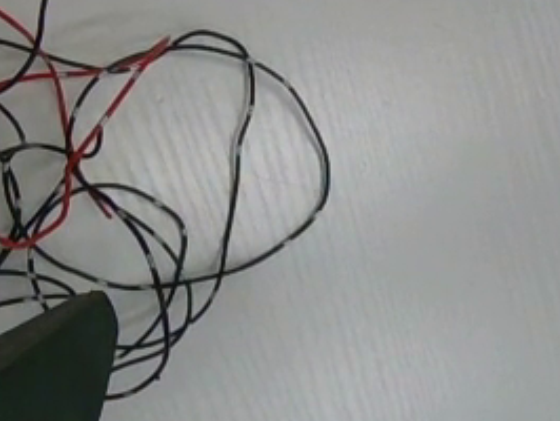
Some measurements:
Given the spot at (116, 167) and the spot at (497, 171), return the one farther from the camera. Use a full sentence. Of the spot at (116, 167) and the spot at (497, 171), the more remote from the camera is the spot at (497, 171).
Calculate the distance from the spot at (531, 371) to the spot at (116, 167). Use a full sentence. The spot at (531, 371) and the spot at (116, 167) sit about 165 mm from each other.
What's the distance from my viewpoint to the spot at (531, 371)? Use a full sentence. As far as I can tell, the spot at (531, 371) is 298 mm from the camera.
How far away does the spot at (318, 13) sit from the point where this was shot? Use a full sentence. From the lens, the spot at (318, 13) is about 270 mm away.
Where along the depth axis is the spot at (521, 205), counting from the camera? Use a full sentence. From where the picture was taken, the spot at (521, 205) is about 294 mm away.
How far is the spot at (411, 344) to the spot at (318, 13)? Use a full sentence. Between the spot at (411, 344) and the spot at (318, 13), the distance is 116 mm.
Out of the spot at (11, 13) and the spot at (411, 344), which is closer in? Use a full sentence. The nearer to the camera, of the spot at (11, 13) and the spot at (411, 344), is the spot at (11, 13).
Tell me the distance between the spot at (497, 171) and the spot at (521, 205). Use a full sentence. The straight-line distance between the spot at (497, 171) and the spot at (521, 205) is 16 mm.
